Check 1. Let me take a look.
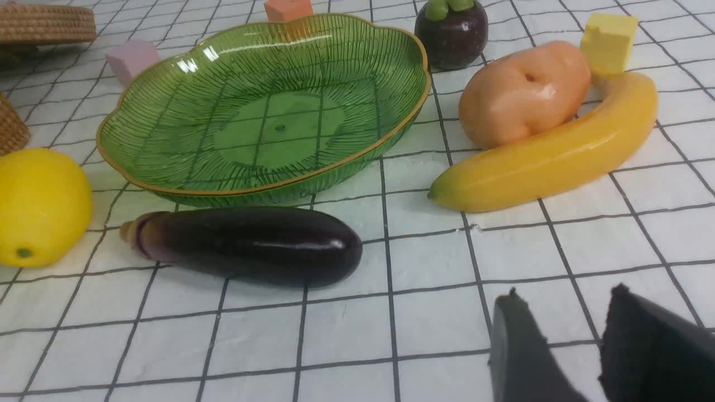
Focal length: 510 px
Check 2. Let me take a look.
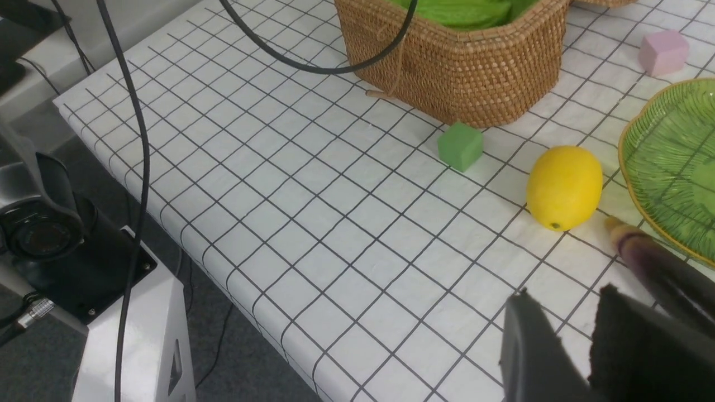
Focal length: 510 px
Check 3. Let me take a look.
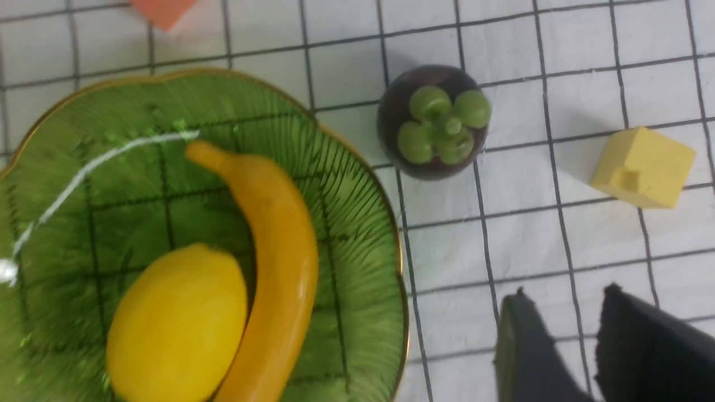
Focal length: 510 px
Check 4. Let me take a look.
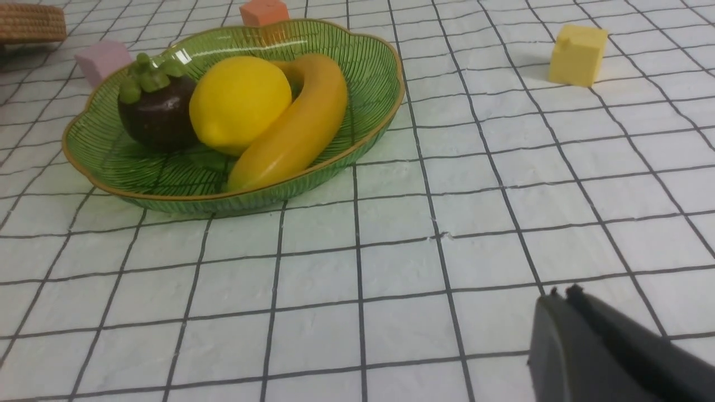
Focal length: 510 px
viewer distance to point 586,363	3.3 inches
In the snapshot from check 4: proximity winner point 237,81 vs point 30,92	point 237,81
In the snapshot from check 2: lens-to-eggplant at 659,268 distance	16.6 inches
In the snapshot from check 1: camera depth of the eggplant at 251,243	10.6 inches
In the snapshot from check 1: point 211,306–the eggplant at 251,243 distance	2.0 inches
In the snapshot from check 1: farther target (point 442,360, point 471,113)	point 471,113
